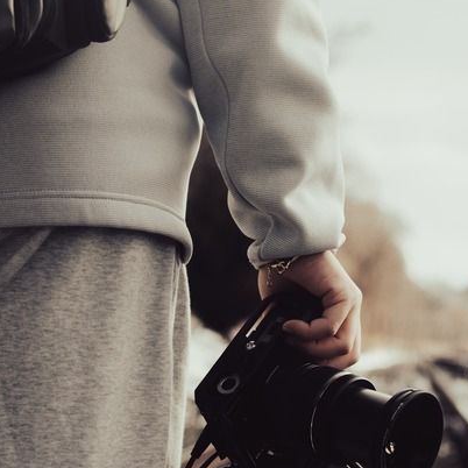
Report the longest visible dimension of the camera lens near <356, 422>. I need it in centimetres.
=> about 13 cm
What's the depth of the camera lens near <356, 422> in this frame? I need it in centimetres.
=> about 129 cm
